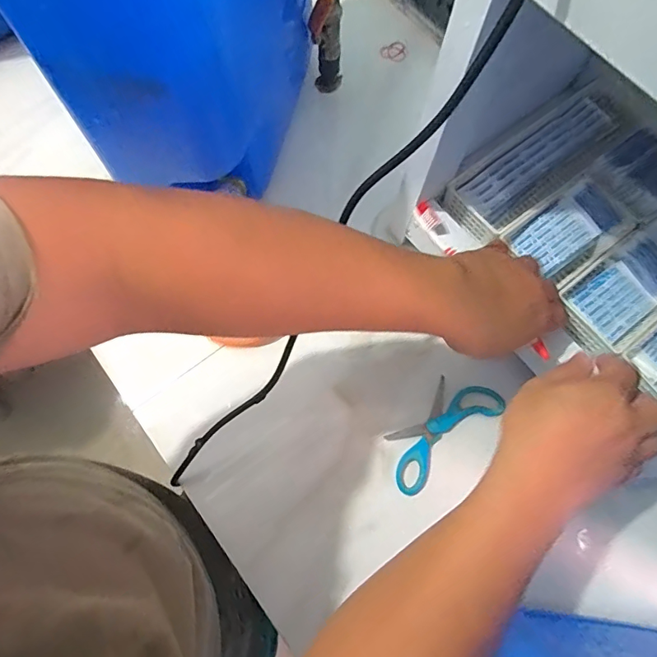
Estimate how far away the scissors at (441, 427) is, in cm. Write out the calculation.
Edge pixels: (396, 487), (496, 391)
True span parallel to the image plane ≈ 14.4 cm
Span in the image = √((496 - 396)² + (487 - 391)²) = 139 px
Focal length ≈ 470 px
Distance from the camera = focal length · true span / span in the image = 470 · 14.4 / 139 = 48.7 cm
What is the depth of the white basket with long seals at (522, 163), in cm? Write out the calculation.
Edge pixels: (459, 224), (611, 97)
True span parallel to the image plane ≈ 21.1 cm
Span in the image = √((611 - 459)² + (224 - 97)²) = 198 px
Distance from the camera = focal length · true span / span in the image = 470 · 21.1 / 198 = 50.1 cm
